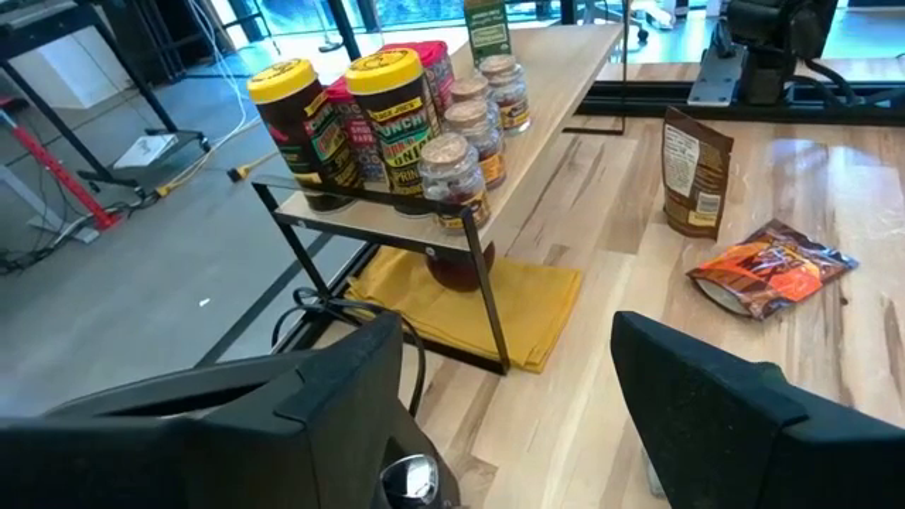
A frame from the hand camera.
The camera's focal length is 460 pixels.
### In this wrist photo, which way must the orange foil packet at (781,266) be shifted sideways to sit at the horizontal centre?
left

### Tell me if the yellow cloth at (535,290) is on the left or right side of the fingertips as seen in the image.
right

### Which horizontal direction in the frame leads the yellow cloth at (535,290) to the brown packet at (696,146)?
right

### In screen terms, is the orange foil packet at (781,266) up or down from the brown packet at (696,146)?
down

